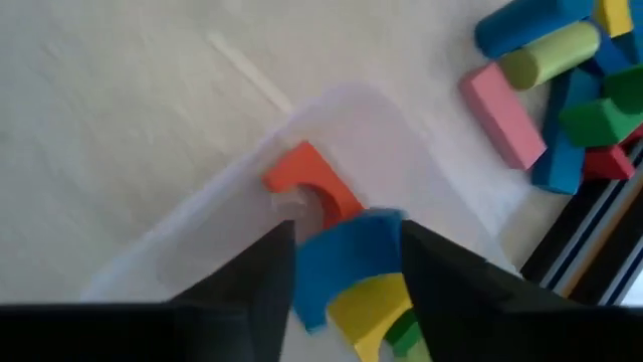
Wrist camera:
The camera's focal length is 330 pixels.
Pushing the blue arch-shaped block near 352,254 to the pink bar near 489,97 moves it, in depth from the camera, farther
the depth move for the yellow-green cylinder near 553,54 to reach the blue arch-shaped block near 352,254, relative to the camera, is closer
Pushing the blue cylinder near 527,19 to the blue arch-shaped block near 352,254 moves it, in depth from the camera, closer
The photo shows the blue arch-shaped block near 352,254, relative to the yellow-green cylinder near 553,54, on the left.
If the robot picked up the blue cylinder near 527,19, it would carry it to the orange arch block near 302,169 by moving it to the left in the frame.
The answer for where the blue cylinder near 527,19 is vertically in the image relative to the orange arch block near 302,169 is up.
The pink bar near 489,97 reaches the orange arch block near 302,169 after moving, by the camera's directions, 12.3 cm to the left, 5.1 cm down and 4.7 cm back.
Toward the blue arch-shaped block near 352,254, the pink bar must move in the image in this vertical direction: down.
